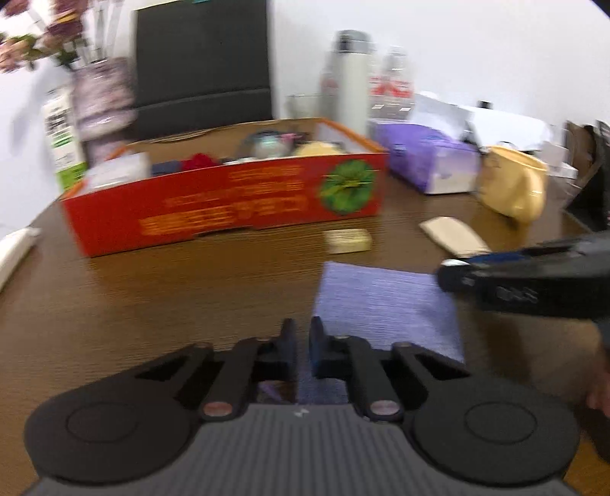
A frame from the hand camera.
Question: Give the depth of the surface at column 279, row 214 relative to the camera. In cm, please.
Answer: 26.5 cm

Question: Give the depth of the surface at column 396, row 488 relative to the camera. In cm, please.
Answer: 3.5 cm

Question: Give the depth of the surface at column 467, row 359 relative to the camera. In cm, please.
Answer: 14.6 cm

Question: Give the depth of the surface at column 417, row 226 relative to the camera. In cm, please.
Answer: 27.4 cm

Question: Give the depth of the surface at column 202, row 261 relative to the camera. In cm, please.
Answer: 23.2 cm

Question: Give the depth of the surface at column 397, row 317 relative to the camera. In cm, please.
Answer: 17.3 cm

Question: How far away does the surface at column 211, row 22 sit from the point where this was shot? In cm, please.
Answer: 33.7 cm

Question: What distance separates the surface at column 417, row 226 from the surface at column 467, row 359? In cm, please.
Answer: 15.9 cm

